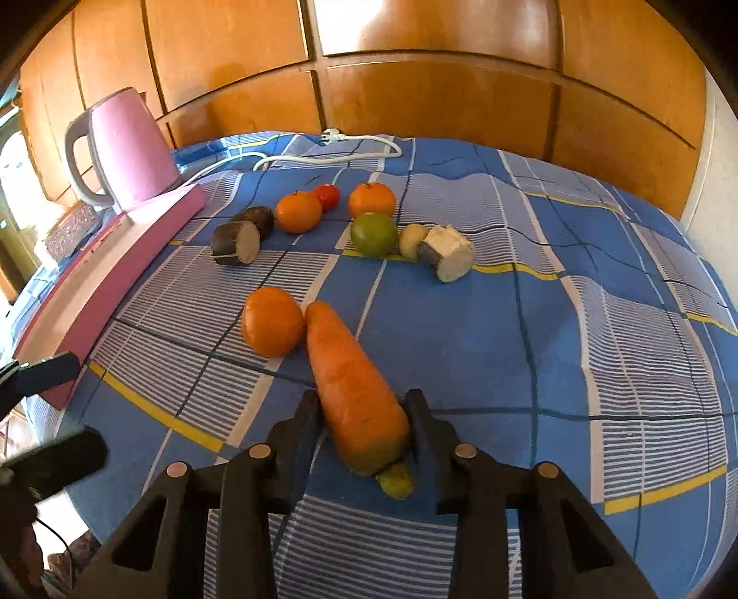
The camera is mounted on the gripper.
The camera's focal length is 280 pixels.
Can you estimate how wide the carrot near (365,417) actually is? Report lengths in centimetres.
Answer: about 2.5 cm
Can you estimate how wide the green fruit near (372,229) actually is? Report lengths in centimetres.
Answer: about 3.2 cm
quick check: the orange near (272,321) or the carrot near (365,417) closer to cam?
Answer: the carrot
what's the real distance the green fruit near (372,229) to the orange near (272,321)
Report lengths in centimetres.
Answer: about 9.3 cm
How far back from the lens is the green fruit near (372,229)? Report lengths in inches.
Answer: about 7.2 in
